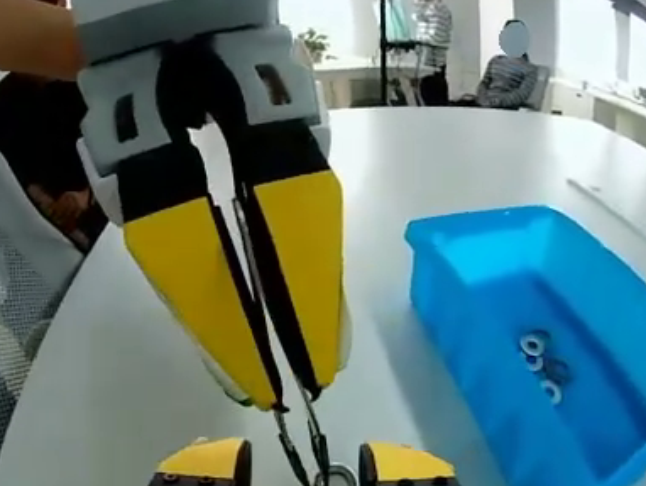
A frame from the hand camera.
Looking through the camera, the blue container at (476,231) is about 20.4 centimeters away.
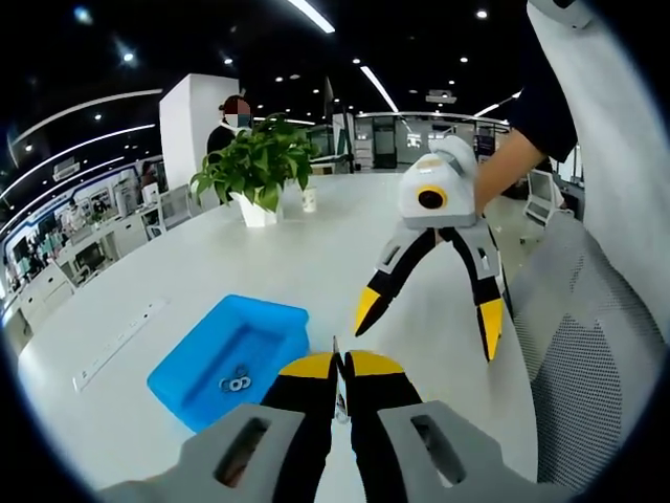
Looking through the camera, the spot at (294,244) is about 51.8 centimeters away.
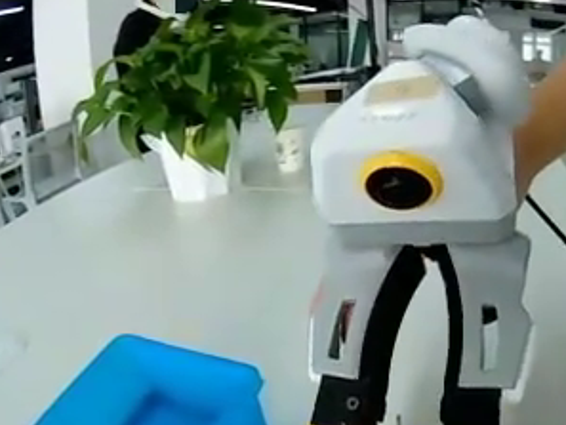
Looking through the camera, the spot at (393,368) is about 25.5 centimeters away.
